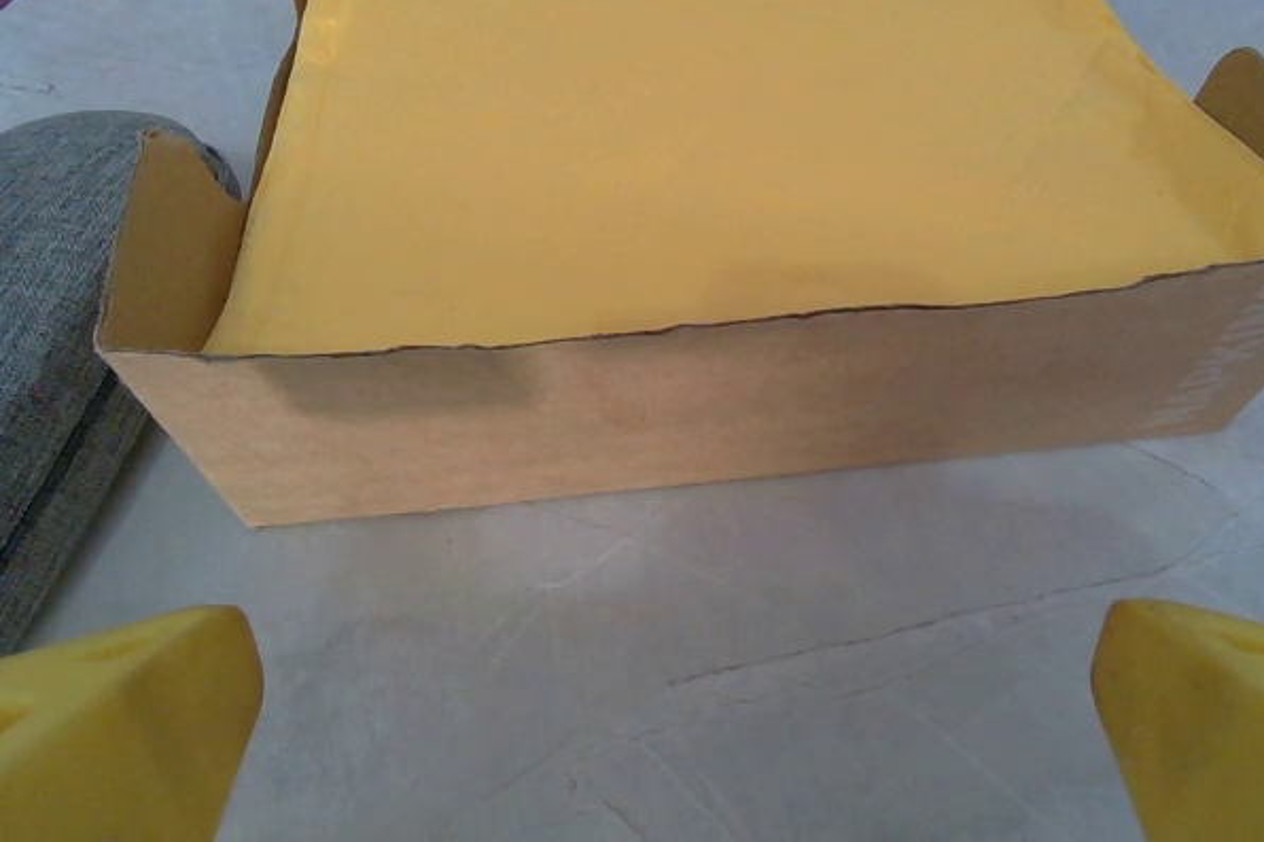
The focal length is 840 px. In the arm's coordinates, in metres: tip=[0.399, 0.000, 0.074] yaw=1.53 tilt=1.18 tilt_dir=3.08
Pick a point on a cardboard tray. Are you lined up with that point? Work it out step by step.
Cardboard tray: pixel (404, 429)
Spot straight below the gripper: (660, 779)
Error right in the picture ~ -0.042 m
Error up in the picture ~ 0.042 m
Picture right, in the arm's axes = (cos(yaw), sin(yaw)) = (cos(1.53), sin(1.53)) = (0.041, 0.999)
Picture up, in the arm's axes = (-sin(yaw), cos(yaw)) = (-0.999, 0.041)
Move = error right * picture right + error up * picture up = -0.042 * (0.041, 0.999) + 0.042 * (-0.999, 0.041) = (-0.044, -0.040) m
New position = tip + move = (0.399, 0.000) + (-0.044, -0.040) = (0.355, -0.040) m
Length of the move = sqrt((-0.044)**2 + (-0.040)**2) = 0.059 m
Lined up (within 0.02 m)? 0.059 >= 0.02, so no
